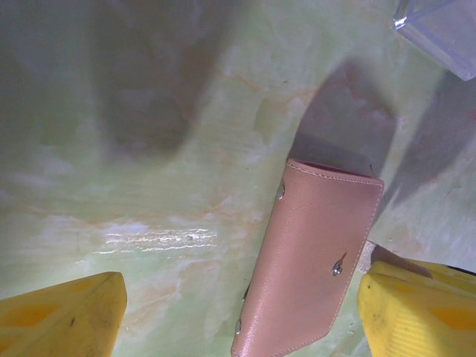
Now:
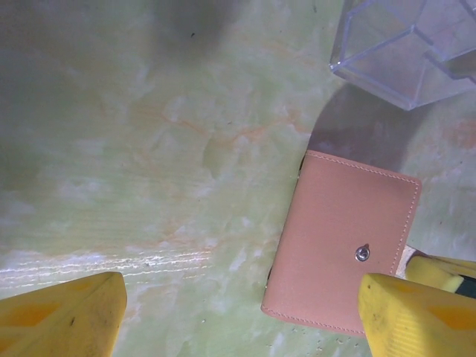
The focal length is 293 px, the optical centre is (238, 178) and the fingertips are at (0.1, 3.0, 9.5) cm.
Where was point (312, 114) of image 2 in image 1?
[369, 78]
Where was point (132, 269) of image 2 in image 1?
[175, 242]
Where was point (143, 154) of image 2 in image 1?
[193, 111]
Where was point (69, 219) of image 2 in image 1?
[111, 182]
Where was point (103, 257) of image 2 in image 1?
[146, 228]
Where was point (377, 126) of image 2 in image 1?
[432, 98]
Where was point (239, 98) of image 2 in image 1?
[297, 53]
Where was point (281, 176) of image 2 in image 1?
[332, 147]
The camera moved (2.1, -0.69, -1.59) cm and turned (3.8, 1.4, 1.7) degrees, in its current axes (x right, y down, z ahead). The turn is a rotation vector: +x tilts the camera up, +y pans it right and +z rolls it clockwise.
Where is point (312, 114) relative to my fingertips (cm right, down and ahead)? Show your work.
Match in image 1: (369, 78)
Lens distortion: small
Without the rotation = (369, 78) rotated by (-3.8, -1.4, -1.7) degrees = (355, 97)
Parallax in x = 355 - 312 = 43 px
Pixels from centre = 355 - 238 = 117 px
Depth = (focal length * move right - pixels from centre * move ahead) / parallax = (293 * 2.1 - 117 * (-1.59)) / 43 = (615.3 - (-186.03)) / 43 = 801.33 / 43 = 18.6 cm
Right of the camera = (x - centre x) * depth / focal length = (312 - 238) * 18.6 / 293 = 4.7 cm
Down from the camera = (y - centre y) * depth / focal length = (114 - 178) * 18.6 / 293 = -4.1 cm
Offset = (right, down, depth) - fingertips = (4.7, -4.1, 18.6) - (0.1, 3.0, 9.5) = (4.6, -7.1, 9.1) cm
Between the fingers? no
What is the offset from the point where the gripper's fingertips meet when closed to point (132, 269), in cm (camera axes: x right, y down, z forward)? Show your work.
Match in image 1: (175, 242)
Lens distortion: small
Without the rotation = (175, 242) rotated by (-3.8, -1.4, -1.7) degrees = (169, 265)
Parallax in x = 169 - 132 = 37 px
Pixels from centre = 169 - 238 = -69 px
Depth = (focal length * move right - pixels from centre * move ahead) / parallax = (293 * 2.1 - (-69) * (-1.59)) / 37 = (615.3 - 109.71) / 37 = 505.59 / 37 = 13.7 cm
Right of the camera = (x - centre x) * depth / focal length = (132 - 238) * 13.7 / 293 = -5.0 cm
Down from the camera = (y - centre y) * depth / focal length = (269 - 178) * 13.7 / 293 = 4.3 cm
Offset = (right, down, depth) - fingertips = (-5.0, 4.3, 13.7) - (0.1, 3.0, 9.5) = (-5.1, 1.3, 4.2) cm
Between the fingers? no
